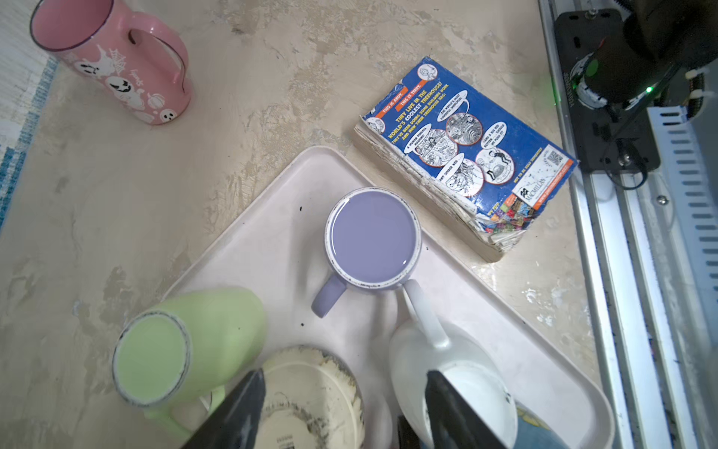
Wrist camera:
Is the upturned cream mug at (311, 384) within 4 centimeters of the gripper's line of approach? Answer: No.
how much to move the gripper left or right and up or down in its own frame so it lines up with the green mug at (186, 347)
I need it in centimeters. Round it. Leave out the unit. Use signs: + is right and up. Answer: (-11, -6)
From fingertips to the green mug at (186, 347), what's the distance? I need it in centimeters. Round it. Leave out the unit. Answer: 13
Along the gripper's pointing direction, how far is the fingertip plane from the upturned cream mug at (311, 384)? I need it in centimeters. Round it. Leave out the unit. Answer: 5
